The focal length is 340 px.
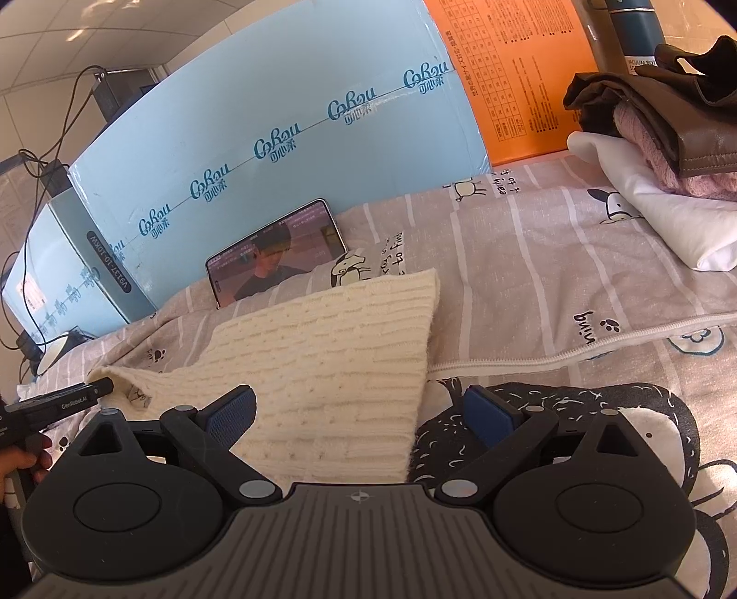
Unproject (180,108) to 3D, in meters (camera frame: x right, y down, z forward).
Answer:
(-0.190, -0.214, 0.290)

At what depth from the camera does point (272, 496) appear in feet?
0.174

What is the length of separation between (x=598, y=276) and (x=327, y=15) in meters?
0.341

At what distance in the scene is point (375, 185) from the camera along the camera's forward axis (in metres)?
0.358

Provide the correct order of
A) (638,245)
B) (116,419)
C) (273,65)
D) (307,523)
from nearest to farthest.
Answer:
(307,523) < (116,419) < (638,245) < (273,65)

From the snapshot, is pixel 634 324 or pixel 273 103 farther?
pixel 273 103

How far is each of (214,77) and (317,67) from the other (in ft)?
0.357

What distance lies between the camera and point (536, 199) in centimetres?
22.7

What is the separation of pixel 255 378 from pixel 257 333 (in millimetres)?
49

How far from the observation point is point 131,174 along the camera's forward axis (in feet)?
1.043

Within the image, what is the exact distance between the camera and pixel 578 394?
123mm

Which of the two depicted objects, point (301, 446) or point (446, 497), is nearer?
point (446, 497)

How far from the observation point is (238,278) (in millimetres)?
371

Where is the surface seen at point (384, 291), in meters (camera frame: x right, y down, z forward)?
(0.018, -0.010, 0.221)

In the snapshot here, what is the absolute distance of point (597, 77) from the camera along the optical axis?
6.69 inches

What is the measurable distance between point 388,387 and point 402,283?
0.078 meters

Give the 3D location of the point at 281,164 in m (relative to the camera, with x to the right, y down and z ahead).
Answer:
(-0.080, -0.151, 0.337)

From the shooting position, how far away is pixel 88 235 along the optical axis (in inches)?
15.50

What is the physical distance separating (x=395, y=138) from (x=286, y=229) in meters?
0.154

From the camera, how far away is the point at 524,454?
0.064m

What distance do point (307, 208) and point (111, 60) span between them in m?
3.748

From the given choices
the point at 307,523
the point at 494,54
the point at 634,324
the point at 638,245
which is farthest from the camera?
the point at 494,54

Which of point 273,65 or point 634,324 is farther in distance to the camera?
point 273,65
